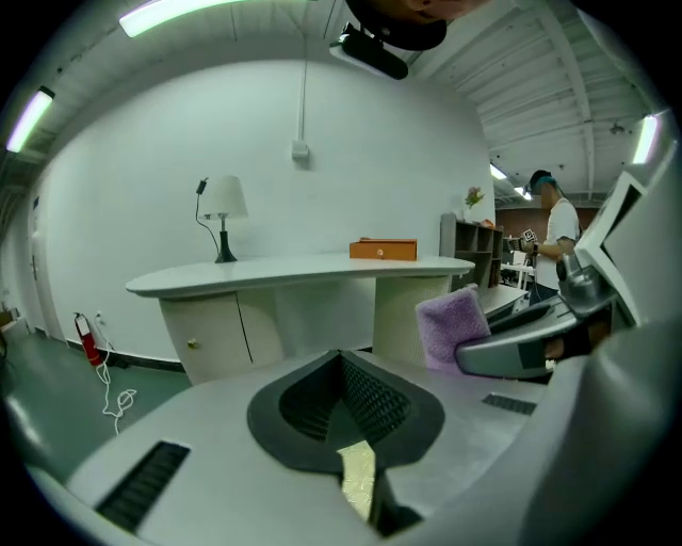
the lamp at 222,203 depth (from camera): 52 centimetres.
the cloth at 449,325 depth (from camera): 12 centimetres.
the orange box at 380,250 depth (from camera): 54 centimetres.
